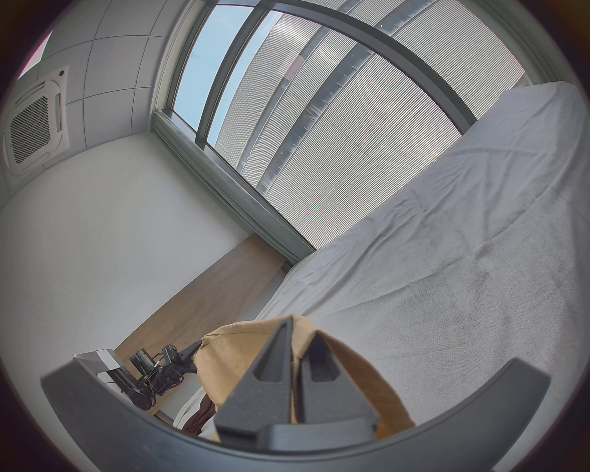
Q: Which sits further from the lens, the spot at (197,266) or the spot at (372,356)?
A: the spot at (197,266)
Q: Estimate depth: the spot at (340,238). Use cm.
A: approximately 96 centimeters
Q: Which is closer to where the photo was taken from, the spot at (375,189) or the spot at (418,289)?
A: the spot at (418,289)
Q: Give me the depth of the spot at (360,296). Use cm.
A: approximately 38 centimeters
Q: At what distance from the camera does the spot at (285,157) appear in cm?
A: approximately 112 centimeters
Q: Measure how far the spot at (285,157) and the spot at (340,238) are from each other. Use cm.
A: approximately 72 centimeters
